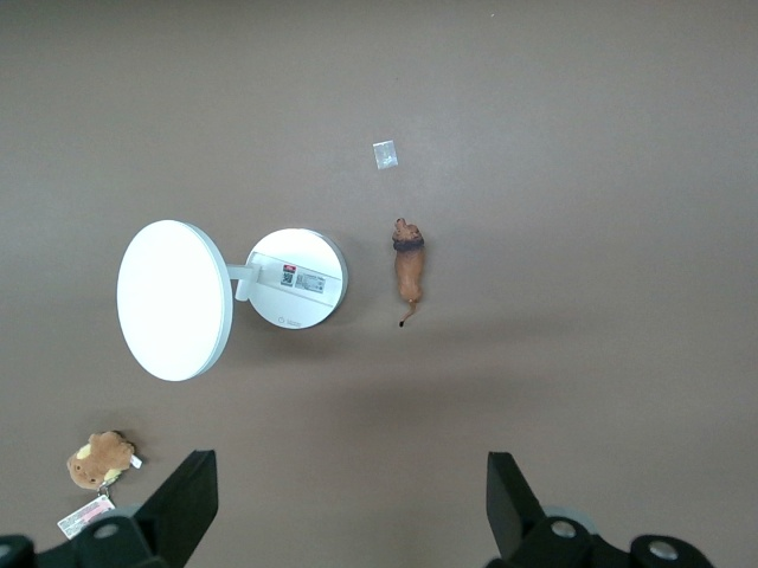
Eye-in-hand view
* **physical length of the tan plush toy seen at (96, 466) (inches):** 3.2
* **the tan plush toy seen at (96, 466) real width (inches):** 2.3
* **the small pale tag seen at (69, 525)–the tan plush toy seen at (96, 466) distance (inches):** 4.9
